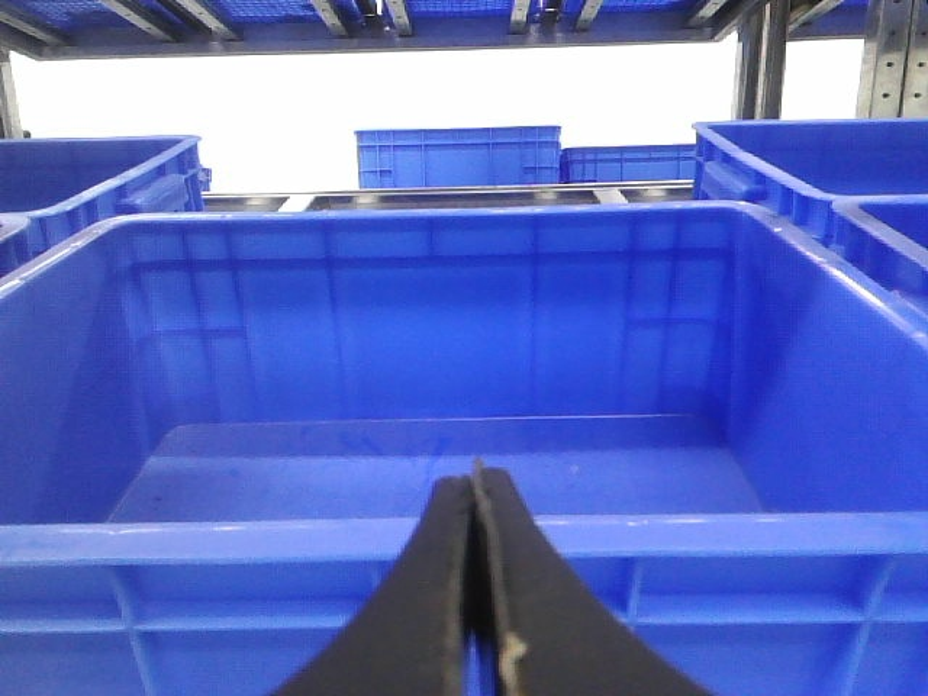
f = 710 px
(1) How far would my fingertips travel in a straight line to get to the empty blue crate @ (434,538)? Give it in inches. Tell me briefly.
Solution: Approximately 1.1 inches.
